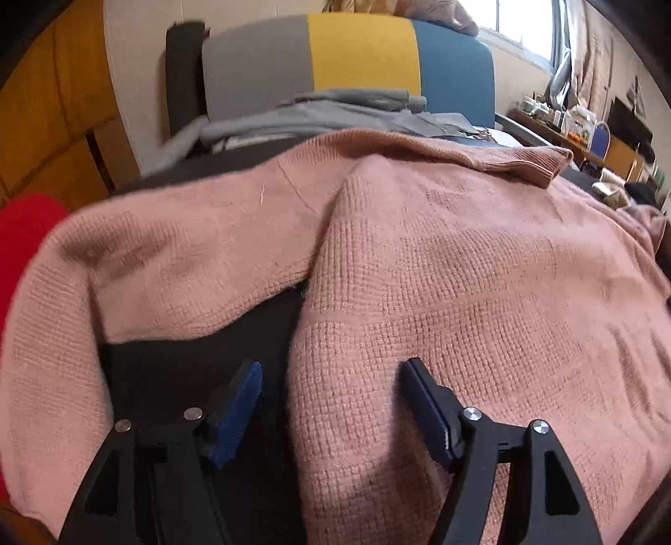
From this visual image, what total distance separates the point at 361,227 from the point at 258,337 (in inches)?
3.34

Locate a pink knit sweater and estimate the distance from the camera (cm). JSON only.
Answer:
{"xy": [460, 259], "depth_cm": 13.5}

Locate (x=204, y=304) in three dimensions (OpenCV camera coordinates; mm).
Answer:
(-73, 7, 138)

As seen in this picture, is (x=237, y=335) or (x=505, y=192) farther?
(x=505, y=192)

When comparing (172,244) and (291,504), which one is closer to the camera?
(291,504)

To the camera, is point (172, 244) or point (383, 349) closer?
point (383, 349)

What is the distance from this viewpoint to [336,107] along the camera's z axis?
1.908 ft

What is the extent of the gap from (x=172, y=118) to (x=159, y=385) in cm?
105.0

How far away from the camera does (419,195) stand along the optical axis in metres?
0.184

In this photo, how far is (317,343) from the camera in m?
0.105

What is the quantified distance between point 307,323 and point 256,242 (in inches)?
3.27

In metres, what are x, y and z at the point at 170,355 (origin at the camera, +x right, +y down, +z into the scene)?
(-0.093, 0.037, 0.126)

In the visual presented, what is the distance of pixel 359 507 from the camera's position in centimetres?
6.8

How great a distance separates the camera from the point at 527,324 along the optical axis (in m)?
0.114

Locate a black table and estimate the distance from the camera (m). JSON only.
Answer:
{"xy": [176, 368], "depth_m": 0.121}

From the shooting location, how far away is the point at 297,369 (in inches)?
3.98

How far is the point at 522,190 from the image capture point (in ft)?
0.670

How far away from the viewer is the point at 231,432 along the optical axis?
7.1 centimetres

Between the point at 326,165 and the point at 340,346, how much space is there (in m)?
0.183
